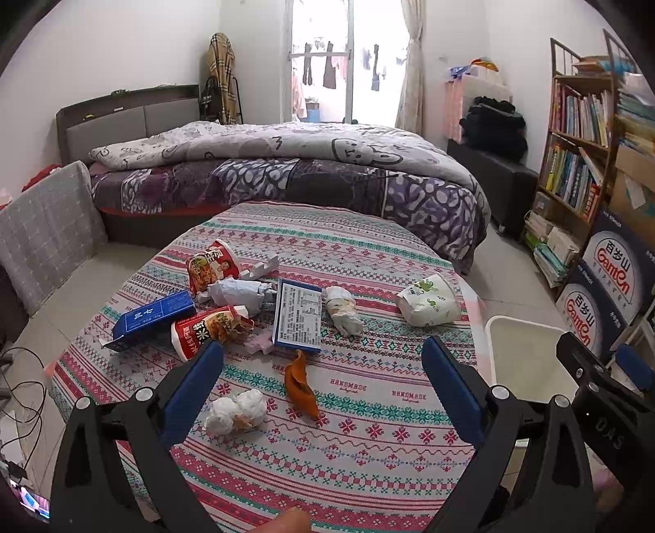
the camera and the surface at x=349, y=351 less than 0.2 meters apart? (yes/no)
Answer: No
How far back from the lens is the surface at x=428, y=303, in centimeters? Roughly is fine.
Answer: 32 centimeters
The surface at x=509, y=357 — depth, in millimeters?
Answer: 347 millimeters
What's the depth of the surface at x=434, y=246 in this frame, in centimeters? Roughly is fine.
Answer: 62 centimeters
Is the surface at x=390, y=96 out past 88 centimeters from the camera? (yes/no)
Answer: Yes
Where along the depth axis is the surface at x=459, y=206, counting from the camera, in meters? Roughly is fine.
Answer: 0.58 meters
